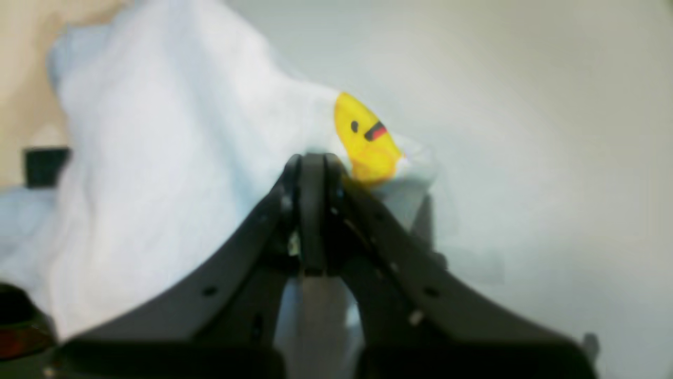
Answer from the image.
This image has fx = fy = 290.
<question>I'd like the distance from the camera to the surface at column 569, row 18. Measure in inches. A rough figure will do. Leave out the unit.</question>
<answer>4</answer>
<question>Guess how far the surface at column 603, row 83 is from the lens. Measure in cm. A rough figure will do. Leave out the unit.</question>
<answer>11</answer>
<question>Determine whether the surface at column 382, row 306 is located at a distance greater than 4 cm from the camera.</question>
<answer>yes</answer>
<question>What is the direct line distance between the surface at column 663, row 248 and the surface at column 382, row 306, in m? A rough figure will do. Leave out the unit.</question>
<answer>0.11</answer>
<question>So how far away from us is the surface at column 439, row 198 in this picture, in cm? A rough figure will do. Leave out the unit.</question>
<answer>13</answer>
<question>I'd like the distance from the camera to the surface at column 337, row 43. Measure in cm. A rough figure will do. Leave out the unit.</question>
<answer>14</answer>
